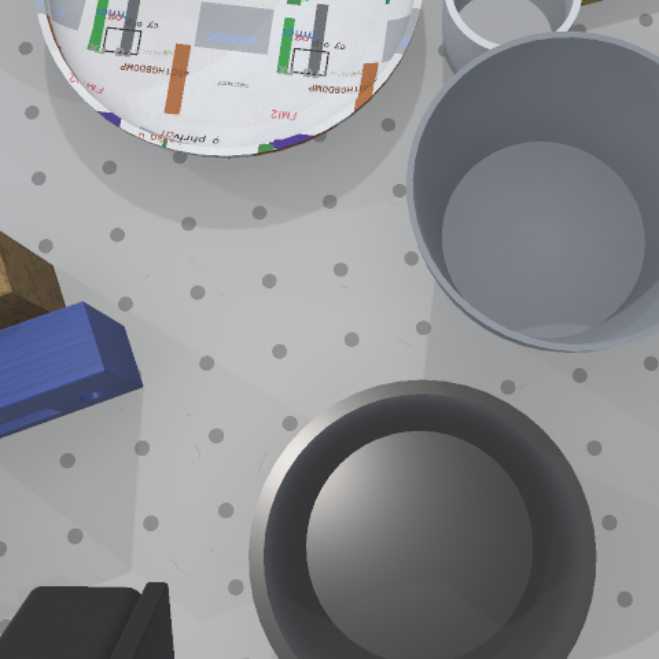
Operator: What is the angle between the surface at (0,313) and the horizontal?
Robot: 90 degrees
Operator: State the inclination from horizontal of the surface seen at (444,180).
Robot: 76 degrees
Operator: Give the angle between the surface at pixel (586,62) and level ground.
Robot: 81 degrees
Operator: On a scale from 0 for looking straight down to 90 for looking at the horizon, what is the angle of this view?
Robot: 11 degrees
